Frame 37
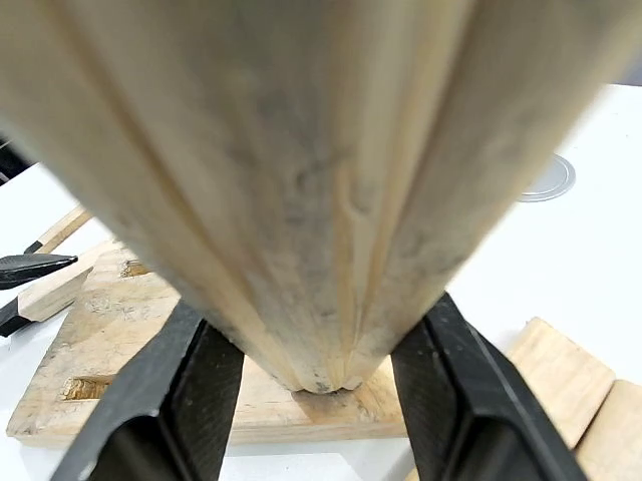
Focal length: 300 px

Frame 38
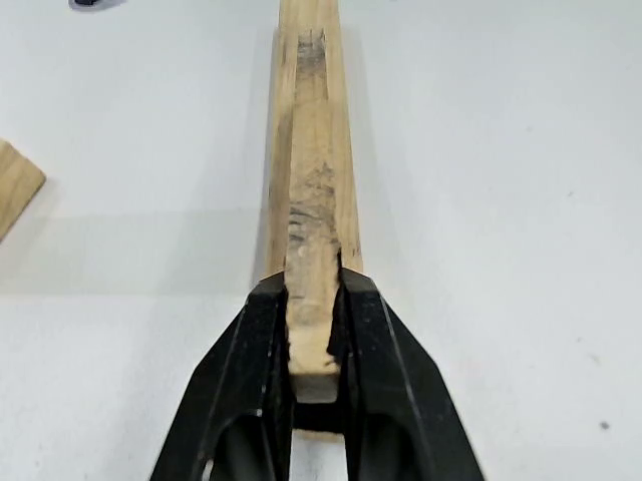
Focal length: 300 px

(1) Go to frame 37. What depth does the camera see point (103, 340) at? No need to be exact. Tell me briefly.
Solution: From the lens, point (103, 340) is about 17 cm away.
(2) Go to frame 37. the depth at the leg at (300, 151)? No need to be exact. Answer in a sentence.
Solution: Relative to the camera, the leg at (300, 151) sits at a depth of 4 cm.
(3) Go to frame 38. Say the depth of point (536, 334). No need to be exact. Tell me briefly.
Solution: Point (536, 334) lies at roughly 12 cm from the camera.
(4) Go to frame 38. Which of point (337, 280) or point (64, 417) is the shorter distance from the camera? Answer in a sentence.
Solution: Between point (64, 417) and point (337, 280), the nearer to the camera turns out to be point (337, 280).
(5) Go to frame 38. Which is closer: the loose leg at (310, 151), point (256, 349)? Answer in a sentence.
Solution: Between the loose leg at (310, 151) and point (256, 349), the one more in the foreground is point (256, 349).
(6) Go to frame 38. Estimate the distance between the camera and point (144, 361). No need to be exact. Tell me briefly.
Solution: In camera coordinates, point (144, 361) has a depth of 13 cm.
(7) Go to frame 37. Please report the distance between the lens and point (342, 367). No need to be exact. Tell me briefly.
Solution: The range from the camera to point (342, 367) is 8 cm.
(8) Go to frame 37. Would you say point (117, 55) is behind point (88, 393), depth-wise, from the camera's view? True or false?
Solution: false
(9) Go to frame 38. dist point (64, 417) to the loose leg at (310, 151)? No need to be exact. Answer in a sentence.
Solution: In the real scene, point (64, 417) and the loose leg at (310, 151) are separated by 14 cm, point to point.
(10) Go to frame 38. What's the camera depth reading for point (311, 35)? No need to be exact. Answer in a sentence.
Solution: By my estimate, point (311, 35) is 14 cm from the camera.
